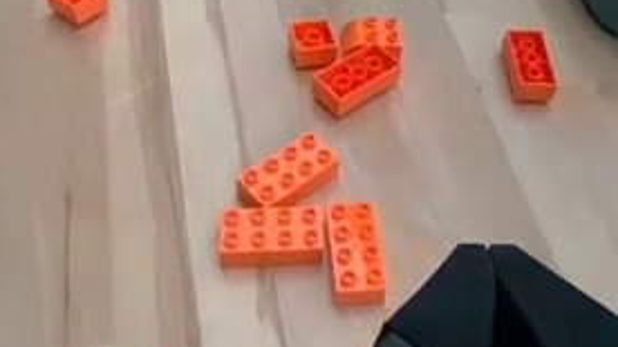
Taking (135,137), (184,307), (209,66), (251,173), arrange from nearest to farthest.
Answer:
(184,307), (251,173), (135,137), (209,66)

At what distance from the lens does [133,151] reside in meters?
0.524

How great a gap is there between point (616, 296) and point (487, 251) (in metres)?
0.414

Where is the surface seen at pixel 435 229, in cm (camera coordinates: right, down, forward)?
(8.7, 3.8, 49.3)

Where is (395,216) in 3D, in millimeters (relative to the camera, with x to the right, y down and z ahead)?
(60, 29, 498)

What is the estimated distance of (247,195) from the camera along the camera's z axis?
0.490 metres

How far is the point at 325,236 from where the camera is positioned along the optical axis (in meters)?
0.476

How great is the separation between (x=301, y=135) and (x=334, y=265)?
0.387 feet

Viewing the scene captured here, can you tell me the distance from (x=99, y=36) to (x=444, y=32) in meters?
0.275

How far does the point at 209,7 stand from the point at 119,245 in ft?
0.746

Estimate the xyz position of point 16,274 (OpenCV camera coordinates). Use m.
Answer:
(-0.170, 0.059, 0.467)

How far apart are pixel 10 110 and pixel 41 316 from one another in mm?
163

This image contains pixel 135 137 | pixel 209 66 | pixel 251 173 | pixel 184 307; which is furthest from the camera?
pixel 209 66

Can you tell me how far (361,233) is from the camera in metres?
0.466

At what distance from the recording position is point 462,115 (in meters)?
0.556

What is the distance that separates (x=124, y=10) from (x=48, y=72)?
8.3cm

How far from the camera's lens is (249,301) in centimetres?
45.9

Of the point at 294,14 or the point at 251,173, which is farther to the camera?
the point at 294,14

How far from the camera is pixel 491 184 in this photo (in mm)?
517

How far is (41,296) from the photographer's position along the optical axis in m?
0.458

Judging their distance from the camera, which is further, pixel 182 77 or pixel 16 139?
pixel 182 77

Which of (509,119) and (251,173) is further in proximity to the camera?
(509,119)

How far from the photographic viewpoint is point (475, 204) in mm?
505
